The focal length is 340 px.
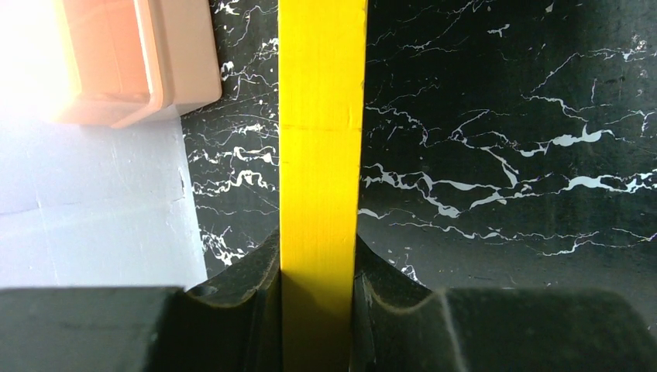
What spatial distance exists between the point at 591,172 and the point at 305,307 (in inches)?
9.97

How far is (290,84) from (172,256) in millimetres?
672

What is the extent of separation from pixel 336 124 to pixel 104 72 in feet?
1.464

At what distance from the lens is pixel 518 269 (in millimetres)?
289

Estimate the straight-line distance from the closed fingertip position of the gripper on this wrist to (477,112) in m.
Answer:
0.212

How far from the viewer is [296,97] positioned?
82 mm

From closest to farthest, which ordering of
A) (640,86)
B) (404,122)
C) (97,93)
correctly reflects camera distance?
(640,86)
(404,122)
(97,93)

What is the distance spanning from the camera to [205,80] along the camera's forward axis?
50.4cm

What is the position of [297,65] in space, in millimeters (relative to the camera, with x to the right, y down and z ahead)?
(-6, -30, 81)

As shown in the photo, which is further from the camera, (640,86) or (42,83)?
(42,83)

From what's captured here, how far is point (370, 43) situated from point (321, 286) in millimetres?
309

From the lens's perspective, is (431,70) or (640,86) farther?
(431,70)

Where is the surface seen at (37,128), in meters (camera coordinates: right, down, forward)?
(-0.445, -0.095, 0.517)

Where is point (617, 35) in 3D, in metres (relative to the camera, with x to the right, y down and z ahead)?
(0.197, -0.103, 0.222)

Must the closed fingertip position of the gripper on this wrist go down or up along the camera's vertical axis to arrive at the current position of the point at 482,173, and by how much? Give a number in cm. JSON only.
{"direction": "up", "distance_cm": 3.1}

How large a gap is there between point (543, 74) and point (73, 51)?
490 millimetres

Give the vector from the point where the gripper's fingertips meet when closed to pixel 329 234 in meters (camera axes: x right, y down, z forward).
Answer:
(0.004, -0.005, -0.056)

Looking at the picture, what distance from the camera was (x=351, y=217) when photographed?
3.62 inches

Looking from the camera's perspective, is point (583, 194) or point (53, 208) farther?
point (53, 208)

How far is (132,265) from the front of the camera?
61.4 cm

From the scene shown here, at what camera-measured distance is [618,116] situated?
0.228 metres

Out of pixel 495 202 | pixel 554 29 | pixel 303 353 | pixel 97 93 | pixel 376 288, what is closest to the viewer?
pixel 376 288

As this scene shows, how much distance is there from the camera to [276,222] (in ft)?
1.657

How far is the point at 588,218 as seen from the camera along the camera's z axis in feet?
0.819

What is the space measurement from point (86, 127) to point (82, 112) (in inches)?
4.56

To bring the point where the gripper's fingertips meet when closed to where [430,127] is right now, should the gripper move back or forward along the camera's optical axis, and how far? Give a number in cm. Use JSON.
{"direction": "forward", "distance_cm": 17.0}

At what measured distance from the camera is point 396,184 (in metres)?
0.355
